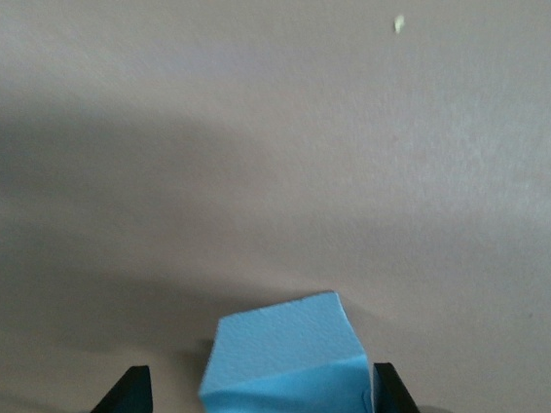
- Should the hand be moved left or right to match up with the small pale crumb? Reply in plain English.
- That's right.
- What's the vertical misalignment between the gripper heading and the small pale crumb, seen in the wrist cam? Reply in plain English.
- Just 14.8 centimetres up.
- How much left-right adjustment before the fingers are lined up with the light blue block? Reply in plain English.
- 0.9 centimetres right, approximately.
